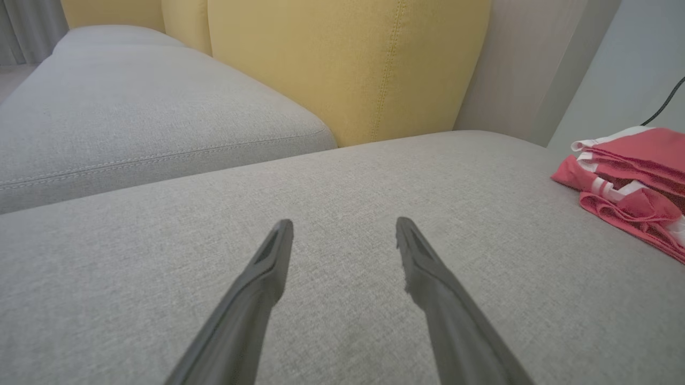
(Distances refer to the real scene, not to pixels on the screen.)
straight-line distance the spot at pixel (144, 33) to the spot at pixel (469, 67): 68.3in
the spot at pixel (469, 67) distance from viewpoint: 21.9in
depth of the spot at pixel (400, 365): 4.5in
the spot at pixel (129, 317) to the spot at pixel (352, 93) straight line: 19.7in
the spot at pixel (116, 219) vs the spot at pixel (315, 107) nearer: the spot at pixel (116, 219)
